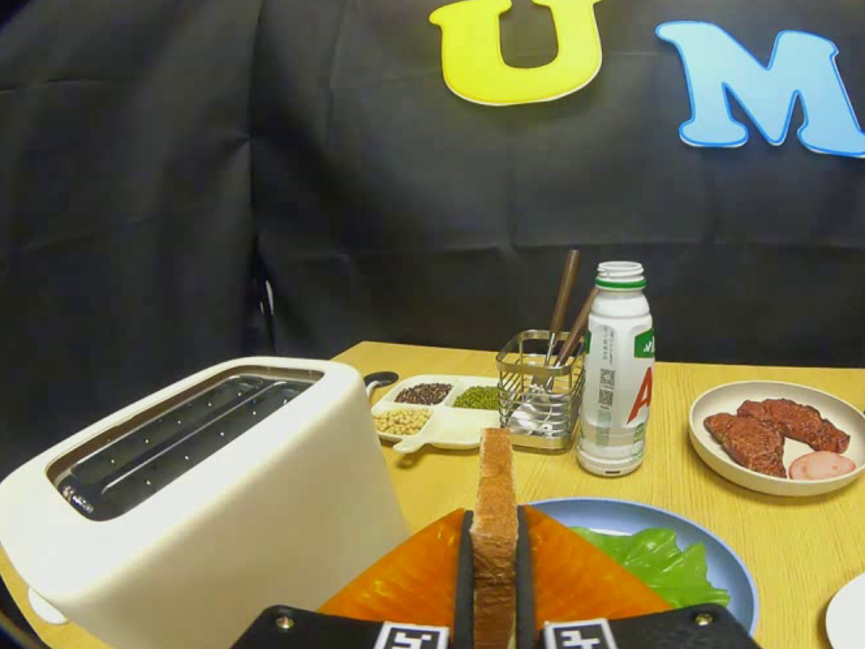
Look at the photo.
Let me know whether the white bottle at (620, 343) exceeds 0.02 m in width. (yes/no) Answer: Yes
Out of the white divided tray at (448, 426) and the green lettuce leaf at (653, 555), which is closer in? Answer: The green lettuce leaf
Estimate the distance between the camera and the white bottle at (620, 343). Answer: 0.316 m
